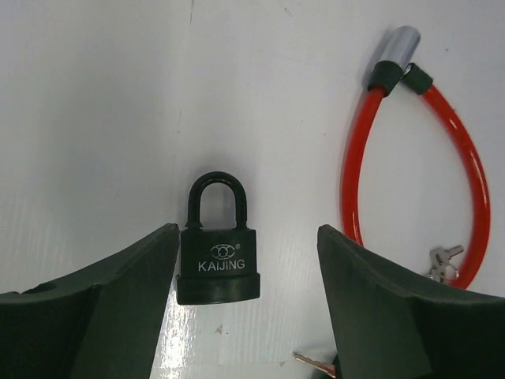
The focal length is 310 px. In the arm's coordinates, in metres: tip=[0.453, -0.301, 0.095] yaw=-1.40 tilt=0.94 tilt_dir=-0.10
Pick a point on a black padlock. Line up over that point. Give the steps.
Black padlock: at (218, 258)
Where the gripper would land: (210, 220)
Gap right in the image ≈ 0.000 m
Gap up in the image ≈ -0.023 m
Image right, in the arm's axes = (cos(yaw), sin(yaw)) = (cos(-1.40), sin(-1.40)) = (0.170, -0.985)
Image up, in the arm's axes = (-sin(yaw), cos(yaw)) = (0.985, 0.170)
Move = gap right · image right + gap up · image up = 0.000 · (0.170, -0.985) + (-0.023) · (0.985, 0.170) = (-0.023, -0.004) m
New position = tip + move = (0.453, -0.301) + (-0.023, -0.004) = (0.430, -0.305) m
Length of the move = √((-0.023)² + (-0.004)²) = 0.023 m
Already lined up (within 0.02 m)? 0.023 ≥ 0.02, so no
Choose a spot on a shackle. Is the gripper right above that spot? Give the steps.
Shackle: at (216, 177)
Where the gripper would land: (210, 220)
Gap right in the image ≈ 0.001 m
Gap up in the image ≈ 0.031 m
Image right, in the arm's axes = (cos(yaw), sin(yaw)) = (cos(-1.40), sin(-1.40)) = (0.170, -0.985)
Image up, in the arm's axes = (-sin(yaw), cos(yaw)) = (0.985, 0.170)
Move = gap right · image right + gap up · image up = 0.001 · (0.170, -0.985) + 0.031 · (0.985, 0.170) = (0.031, 0.004) m
New position = tip + move = (0.453, -0.301) + (0.031, 0.004) = (0.484, -0.297) m
Length of the move = √(0.031² + 0.004²) = 0.031 m
Lined up (within 0.02 m)? 0.031 ≥ 0.02, so no
